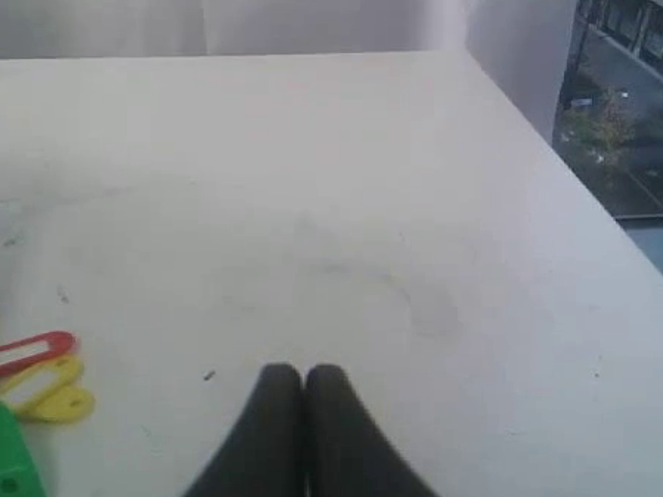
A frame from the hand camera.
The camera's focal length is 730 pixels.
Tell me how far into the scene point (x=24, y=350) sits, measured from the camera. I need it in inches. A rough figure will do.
The camera is 14 inches from point (x=24, y=350).
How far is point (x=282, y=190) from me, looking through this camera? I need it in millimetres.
About 501 millimetres from the camera.
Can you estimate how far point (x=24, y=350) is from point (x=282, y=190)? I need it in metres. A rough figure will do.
Best guess: 0.21 metres.
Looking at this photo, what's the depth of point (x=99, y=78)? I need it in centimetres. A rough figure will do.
Its depth is about 65 centimetres.
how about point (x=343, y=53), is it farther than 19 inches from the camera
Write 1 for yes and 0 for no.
1
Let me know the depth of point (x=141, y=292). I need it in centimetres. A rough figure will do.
The camera is 40 centimetres from point (x=141, y=292).
